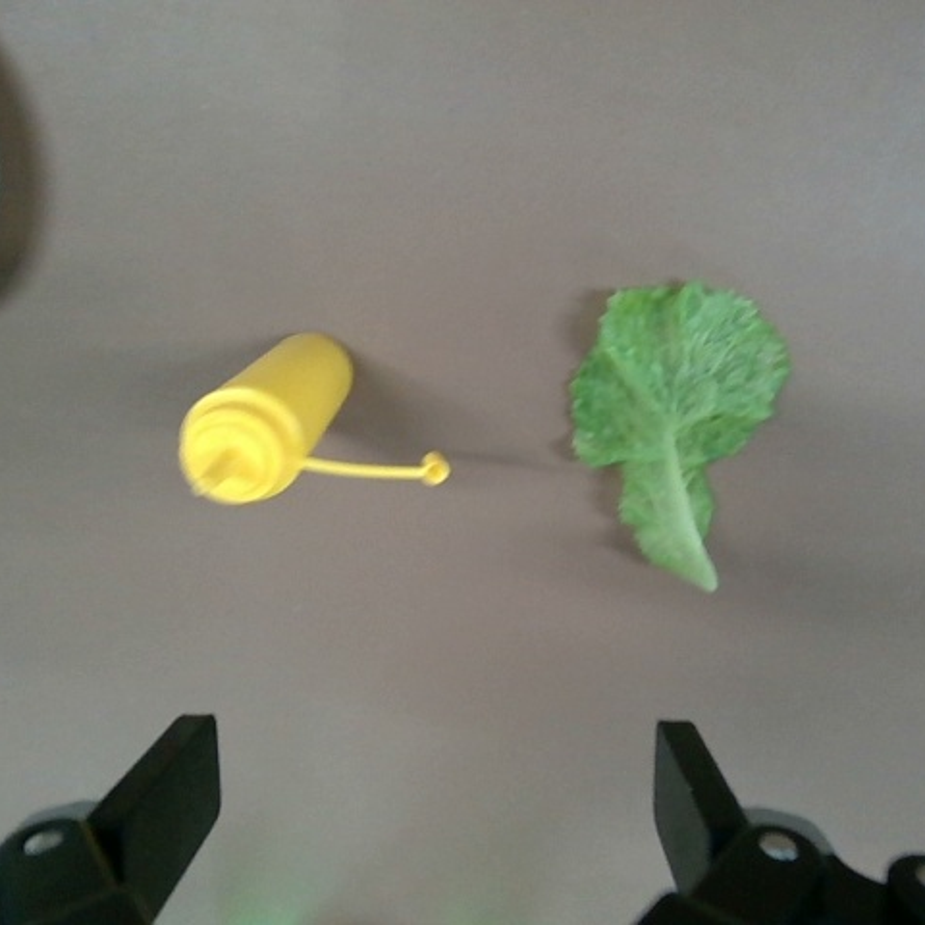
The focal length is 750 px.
If x runs from the photo's left edge rightward, is the leaf at (683,374)'s x minus the yellow squeeze bottle at (249,434)'s x negative?
No.
If the leaf at (683,374) were exchanged with the yellow squeeze bottle at (249,434), would the leaf at (683,374) have to travel rightward in the camera's view?
No.
